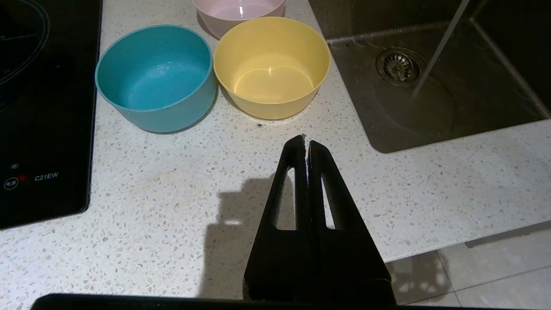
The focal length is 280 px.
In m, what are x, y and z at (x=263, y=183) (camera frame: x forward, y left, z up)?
(0.281, 0.014, -0.025)

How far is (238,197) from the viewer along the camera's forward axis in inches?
10.81

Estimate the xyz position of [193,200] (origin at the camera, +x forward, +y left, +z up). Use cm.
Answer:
(27.4, 8.1, -4.2)

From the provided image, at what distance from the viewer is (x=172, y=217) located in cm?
26.7

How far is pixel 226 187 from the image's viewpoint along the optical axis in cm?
27.9

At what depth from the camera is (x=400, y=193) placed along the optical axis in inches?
10.86

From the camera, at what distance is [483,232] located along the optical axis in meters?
0.26

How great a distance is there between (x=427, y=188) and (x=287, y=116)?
161 mm

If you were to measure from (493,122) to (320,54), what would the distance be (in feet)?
0.70

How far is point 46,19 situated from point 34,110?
0.16 m

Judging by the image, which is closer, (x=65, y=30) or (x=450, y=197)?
(x=450, y=197)

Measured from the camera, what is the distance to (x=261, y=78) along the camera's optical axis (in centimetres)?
33.4

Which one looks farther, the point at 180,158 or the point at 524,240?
the point at 524,240

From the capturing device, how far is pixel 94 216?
10.59 inches

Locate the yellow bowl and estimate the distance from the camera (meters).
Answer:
[270, 66], 0.340 meters

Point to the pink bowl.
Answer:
(238, 10)

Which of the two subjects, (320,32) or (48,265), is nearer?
(48,265)

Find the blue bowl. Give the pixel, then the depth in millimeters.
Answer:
(157, 78), 334 millimeters

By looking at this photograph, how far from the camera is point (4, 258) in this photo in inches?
9.96

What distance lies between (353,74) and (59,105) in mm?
352
